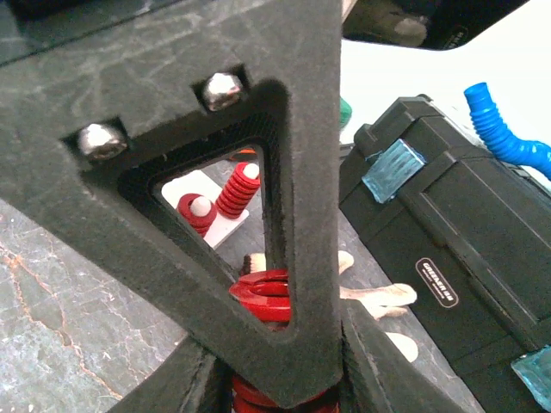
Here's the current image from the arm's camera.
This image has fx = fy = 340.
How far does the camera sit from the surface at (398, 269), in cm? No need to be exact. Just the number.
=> 41
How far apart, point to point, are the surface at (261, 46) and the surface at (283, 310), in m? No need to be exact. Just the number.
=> 0.06
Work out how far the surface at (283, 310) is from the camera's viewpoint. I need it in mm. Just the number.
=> 78
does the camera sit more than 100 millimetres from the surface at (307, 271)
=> no
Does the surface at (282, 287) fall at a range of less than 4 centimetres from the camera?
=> no
